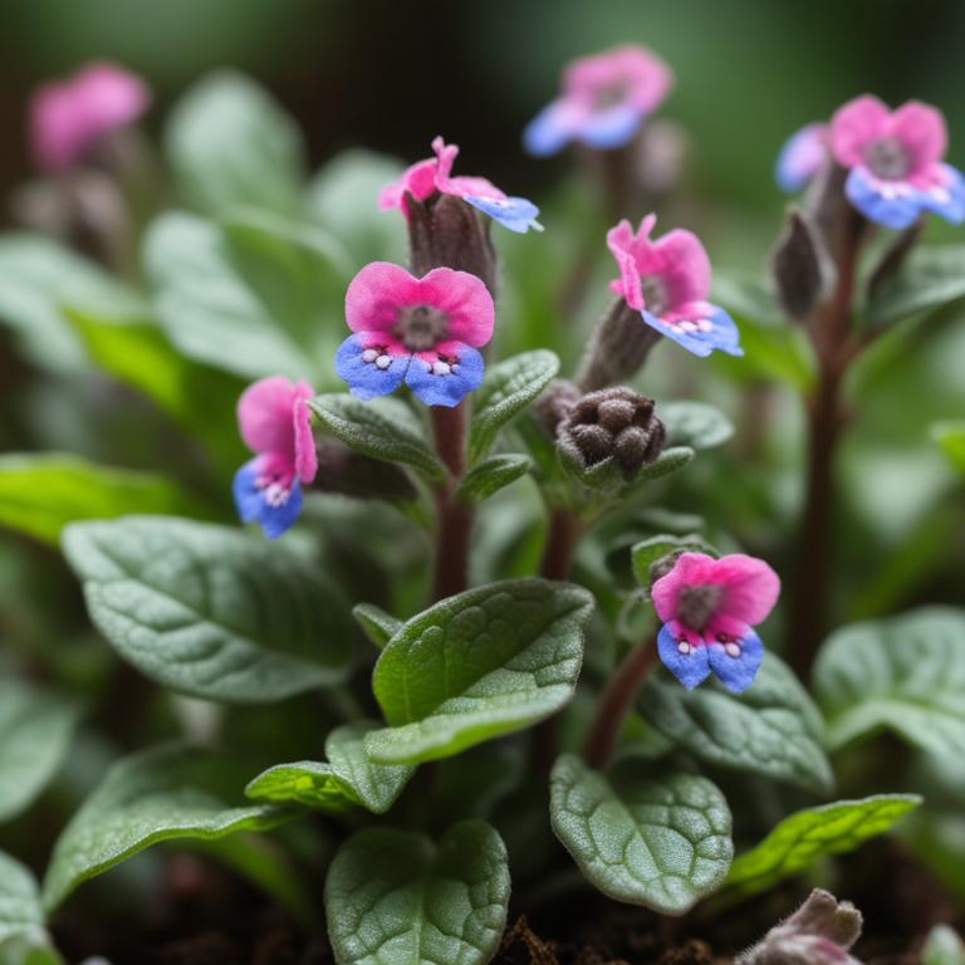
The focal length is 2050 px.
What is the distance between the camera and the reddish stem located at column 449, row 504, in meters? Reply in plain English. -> I'd estimate 0.213 m.
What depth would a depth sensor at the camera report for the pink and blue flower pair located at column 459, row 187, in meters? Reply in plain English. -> The depth is 0.202 m.
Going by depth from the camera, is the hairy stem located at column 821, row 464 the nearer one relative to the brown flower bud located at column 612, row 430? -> no
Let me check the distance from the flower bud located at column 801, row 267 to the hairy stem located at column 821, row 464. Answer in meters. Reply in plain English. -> Estimated: 0.032 m.
